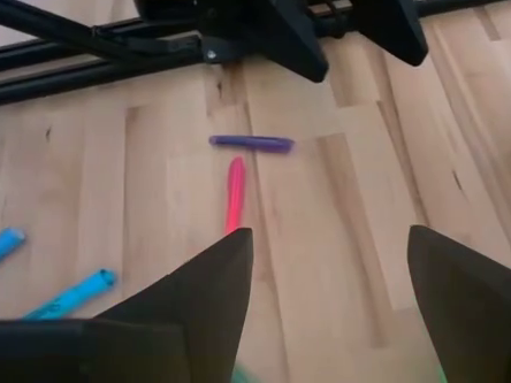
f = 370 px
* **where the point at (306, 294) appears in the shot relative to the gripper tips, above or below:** below
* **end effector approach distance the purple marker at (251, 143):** 10.8 in
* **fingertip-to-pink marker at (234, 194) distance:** 10.3 in
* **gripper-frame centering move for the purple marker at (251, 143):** left 2.3 in / down 1.7 in
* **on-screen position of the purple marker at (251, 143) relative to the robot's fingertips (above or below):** above
